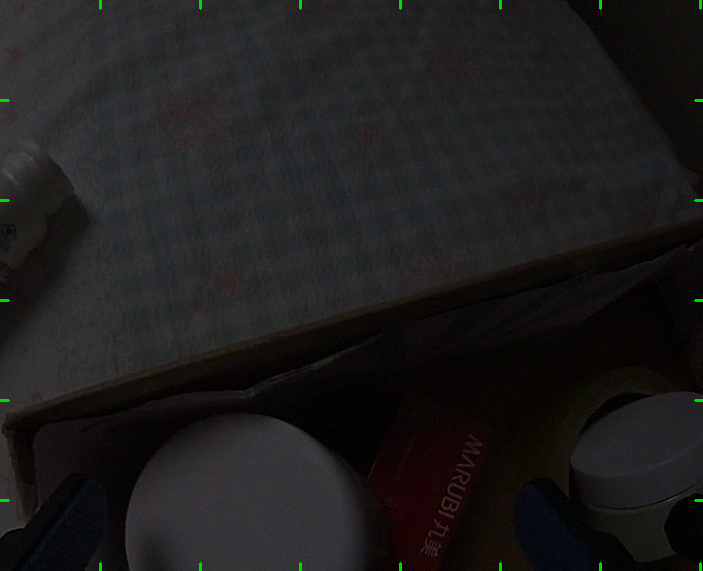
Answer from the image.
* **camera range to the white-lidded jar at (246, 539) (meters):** 0.111
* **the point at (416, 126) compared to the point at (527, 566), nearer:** point at (527, 566)
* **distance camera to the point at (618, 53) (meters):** 0.514
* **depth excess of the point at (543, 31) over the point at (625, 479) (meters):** 0.185
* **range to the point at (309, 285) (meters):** 0.226
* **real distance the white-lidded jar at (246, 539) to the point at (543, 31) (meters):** 0.394
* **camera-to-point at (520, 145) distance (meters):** 0.277
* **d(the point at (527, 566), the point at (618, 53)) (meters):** 0.605
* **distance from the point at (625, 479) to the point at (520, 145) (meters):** 0.202
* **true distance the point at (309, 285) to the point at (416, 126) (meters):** 0.116
